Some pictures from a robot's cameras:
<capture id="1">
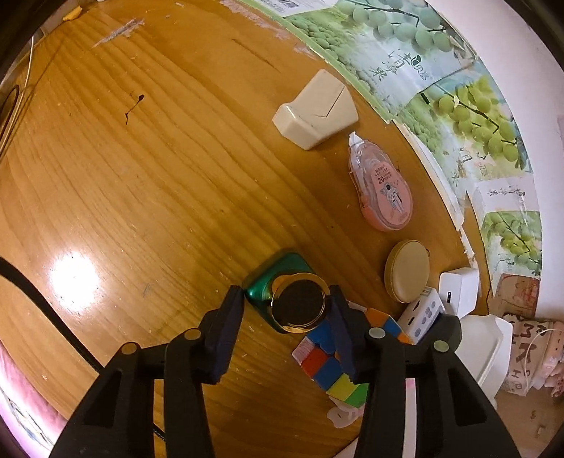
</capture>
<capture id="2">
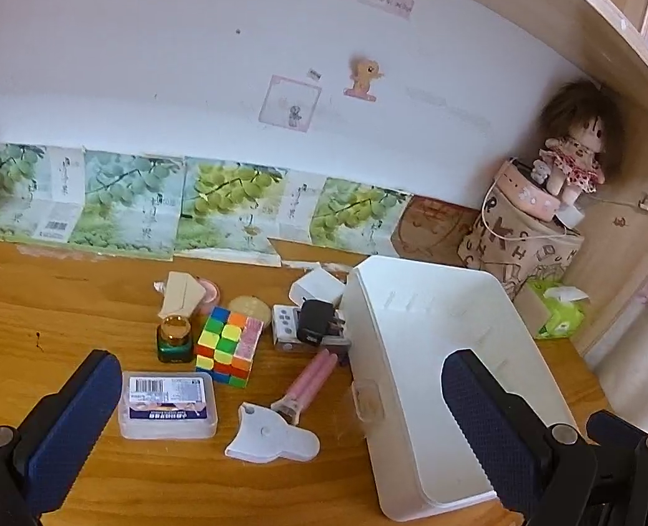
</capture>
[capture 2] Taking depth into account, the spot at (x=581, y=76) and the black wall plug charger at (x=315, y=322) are 67.2 centimeters apart.
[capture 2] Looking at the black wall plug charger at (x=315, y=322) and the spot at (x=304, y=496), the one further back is the black wall plug charger at (x=315, y=322).
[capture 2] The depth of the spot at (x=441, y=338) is 54.0 centimeters.
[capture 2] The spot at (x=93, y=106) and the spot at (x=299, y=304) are 39.0 centimeters apart.
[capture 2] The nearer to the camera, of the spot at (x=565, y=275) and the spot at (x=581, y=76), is the spot at (x=581, y=76).
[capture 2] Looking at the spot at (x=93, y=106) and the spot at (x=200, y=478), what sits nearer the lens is the spot at (x=200, y=478).
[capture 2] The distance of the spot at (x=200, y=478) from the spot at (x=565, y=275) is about 72.0 centimeters.
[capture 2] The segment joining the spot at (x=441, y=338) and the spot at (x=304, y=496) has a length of 31.3 centimeters.
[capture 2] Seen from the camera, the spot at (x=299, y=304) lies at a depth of 50.0 centimeters.
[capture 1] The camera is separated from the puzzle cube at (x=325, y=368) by 10.5 centimeters.
